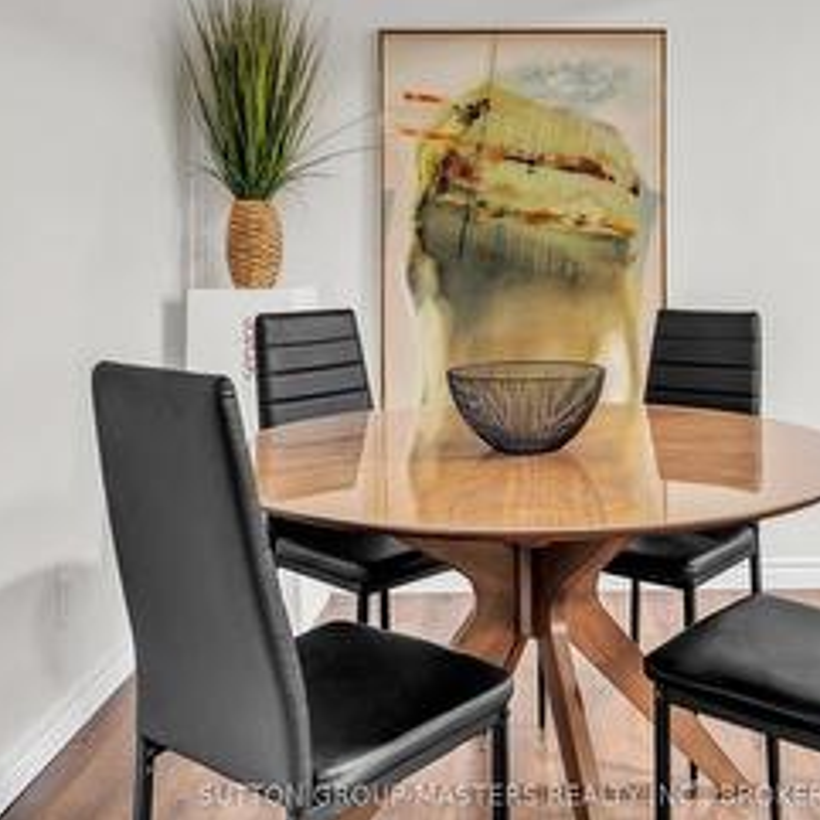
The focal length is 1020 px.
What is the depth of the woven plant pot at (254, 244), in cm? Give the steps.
Endpoints: (254, 199), (254, 289)
True size: about 28.5 cm
Size in the image = 289 - 199 = 90 px
Depth = focal length * true size / size in the image = 1020 * 28.5 / 90 = 323.0 cm
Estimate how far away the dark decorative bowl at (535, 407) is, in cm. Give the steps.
Endpoints: (448, 391), (603, 388)
True size: about 30.3 cm
Size in the image = sqrt((603 - 448)^2 + (391 - 388)^2) = 155 px
Depth = focal length * true size / size in the image = 1020 * 30.3 / 155 = 199.4 cm
